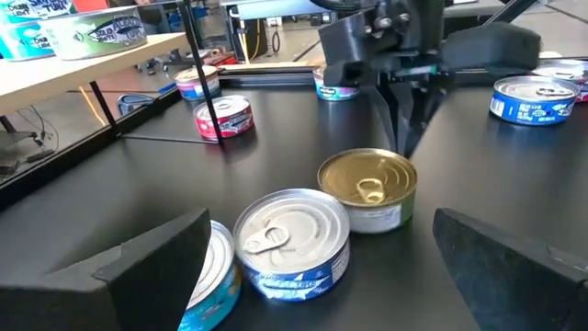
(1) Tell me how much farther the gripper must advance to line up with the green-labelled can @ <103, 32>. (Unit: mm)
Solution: 199 mm
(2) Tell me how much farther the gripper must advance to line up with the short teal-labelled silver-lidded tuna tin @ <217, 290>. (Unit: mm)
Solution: 50 mm
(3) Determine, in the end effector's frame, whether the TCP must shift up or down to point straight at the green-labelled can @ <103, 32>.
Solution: up
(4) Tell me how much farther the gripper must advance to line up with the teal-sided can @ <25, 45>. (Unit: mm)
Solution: 228 mm
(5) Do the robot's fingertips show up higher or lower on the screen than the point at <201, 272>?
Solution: higher
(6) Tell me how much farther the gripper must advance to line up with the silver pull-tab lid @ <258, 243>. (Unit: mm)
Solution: 84 mm
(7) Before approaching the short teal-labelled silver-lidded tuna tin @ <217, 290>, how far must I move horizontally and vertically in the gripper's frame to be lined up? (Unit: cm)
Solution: 6 cm to the left, then 8 cm down
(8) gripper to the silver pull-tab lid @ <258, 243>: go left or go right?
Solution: left
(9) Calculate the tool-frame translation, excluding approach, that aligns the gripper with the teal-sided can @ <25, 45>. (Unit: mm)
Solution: 288 mm to the left, then 71 mm up
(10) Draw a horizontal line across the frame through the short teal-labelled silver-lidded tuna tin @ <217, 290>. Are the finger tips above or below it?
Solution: above
